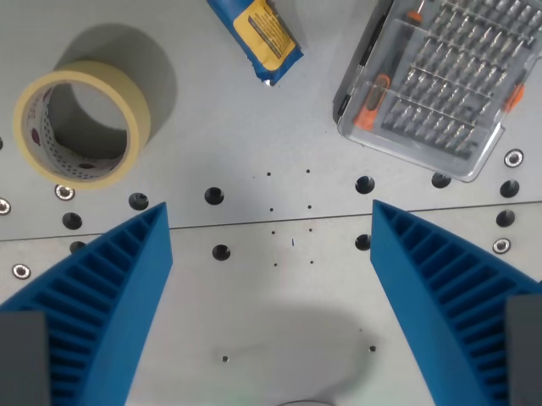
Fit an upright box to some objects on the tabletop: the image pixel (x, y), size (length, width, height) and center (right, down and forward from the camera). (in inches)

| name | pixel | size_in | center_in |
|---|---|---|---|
| beige masking tape roll | [33, 132] | [3.8, 3.6, 2.0] | [-5.8, -2.5, 16.6] |

